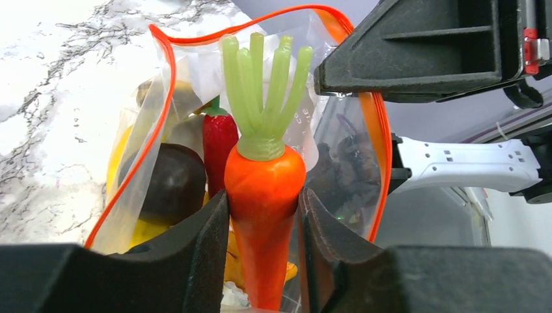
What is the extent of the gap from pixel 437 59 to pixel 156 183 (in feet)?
0.587

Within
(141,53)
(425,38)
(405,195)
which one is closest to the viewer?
(425,38)

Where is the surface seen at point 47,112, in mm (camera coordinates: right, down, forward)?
(-236, -48, 284)

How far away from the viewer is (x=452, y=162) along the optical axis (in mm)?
358

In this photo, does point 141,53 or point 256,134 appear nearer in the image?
point 256,134

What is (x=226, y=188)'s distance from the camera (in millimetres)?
133

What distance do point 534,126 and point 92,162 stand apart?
0.700m

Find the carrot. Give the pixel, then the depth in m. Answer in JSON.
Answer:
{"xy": [263, 186], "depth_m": 0.122}

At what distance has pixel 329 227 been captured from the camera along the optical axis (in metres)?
0.092

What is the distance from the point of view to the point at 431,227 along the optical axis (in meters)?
0.608

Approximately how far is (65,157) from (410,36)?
0.315m

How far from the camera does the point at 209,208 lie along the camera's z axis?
113mm

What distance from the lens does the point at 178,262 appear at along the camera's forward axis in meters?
0.066

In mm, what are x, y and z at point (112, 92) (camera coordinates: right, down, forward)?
(-196, -80, 332)

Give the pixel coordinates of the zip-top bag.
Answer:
(325, 143)

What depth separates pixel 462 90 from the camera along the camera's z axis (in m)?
0.141

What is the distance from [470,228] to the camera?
2.343 feet

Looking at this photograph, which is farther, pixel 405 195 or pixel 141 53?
pixel 405 195
